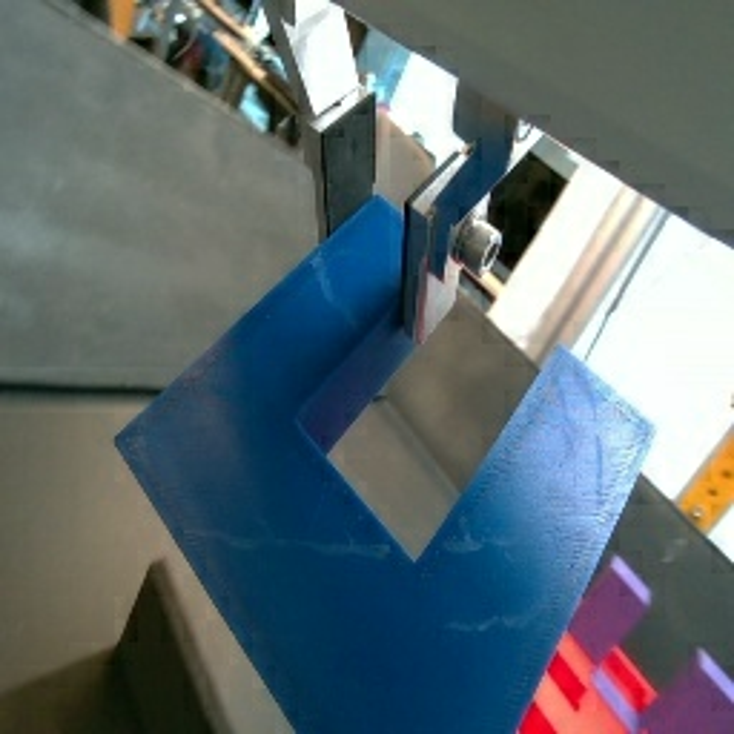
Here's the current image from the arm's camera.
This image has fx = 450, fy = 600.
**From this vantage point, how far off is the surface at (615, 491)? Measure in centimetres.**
10.8

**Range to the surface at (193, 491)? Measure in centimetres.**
10.7

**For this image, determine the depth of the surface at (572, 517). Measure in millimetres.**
105

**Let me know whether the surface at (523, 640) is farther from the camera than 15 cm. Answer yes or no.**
no

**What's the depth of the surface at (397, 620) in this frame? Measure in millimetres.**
95

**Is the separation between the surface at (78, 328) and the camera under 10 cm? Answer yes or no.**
no

